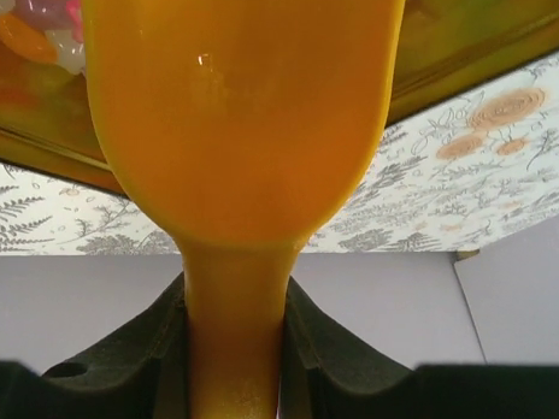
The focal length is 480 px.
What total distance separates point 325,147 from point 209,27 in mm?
31

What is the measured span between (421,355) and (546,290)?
0.496 feet

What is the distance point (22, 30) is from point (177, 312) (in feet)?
0.35

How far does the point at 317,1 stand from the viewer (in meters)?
0.09

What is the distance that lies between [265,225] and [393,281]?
1.660ft

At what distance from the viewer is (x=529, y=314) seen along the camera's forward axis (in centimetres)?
54.8

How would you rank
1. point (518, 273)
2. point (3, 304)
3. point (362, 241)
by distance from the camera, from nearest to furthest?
point (3, 304) < point (362, 241) < point (518, 273)

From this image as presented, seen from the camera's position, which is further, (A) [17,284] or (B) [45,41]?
(A) [17,284]

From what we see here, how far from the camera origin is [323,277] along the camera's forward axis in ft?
1.73

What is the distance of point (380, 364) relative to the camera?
7.6 cm

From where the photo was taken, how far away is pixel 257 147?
9.1cm

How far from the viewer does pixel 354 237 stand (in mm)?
449

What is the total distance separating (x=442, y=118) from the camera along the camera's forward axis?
267 millimetres

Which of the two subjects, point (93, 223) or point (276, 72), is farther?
point (93, 223)

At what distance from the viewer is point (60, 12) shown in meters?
0.14

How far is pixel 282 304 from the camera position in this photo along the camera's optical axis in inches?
4.09

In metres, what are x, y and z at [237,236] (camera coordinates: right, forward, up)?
(-0.008, 0.093, -0.005)

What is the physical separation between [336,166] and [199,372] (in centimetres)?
5.3

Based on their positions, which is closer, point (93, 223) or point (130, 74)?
point (130, 74)

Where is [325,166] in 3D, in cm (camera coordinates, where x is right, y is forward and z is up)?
(0.9, 9.3, 0.8)

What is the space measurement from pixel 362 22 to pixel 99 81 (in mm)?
49

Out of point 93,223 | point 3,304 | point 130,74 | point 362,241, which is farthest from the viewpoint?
point 362,241

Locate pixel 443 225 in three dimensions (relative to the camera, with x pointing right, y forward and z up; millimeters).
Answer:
(155, 462, -16)
